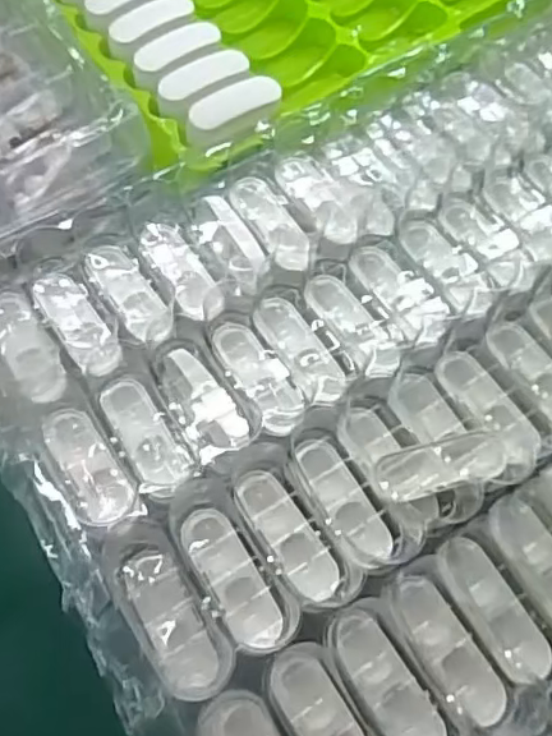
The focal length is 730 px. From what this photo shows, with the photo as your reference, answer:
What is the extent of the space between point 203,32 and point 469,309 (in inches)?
10.04

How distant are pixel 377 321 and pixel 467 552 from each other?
12.2 cm

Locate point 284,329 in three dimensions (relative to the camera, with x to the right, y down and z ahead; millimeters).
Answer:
(3, -21, 383)

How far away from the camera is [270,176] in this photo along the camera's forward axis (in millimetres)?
417

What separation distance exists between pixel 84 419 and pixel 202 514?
0.072 metres

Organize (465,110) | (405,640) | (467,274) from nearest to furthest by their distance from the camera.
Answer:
(405,640) → (467,274) → (465,110)

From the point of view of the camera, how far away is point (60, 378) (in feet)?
1.147

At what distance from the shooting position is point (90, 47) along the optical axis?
47.1 cm

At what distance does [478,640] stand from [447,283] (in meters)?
0.181

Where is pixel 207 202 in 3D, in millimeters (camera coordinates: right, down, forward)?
(-39, -94, 404)

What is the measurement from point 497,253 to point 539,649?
202mm

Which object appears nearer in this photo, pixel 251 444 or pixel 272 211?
pixel 251 444

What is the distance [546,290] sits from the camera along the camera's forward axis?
15.81 inches

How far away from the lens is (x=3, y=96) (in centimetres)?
41.9

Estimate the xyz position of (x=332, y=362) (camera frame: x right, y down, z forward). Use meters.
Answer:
(0.028, -0.003, 0.376)

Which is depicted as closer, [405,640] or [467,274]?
[405,640]

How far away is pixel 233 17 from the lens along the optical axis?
521mm

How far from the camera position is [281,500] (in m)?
0.346

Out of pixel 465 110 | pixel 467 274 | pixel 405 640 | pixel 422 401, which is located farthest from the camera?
pixel 465 110

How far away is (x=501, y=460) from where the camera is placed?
35.4 centimetres

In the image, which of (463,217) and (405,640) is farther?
(463,217)

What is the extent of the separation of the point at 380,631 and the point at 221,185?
0.242 metres

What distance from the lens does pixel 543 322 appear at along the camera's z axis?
15.60 inches
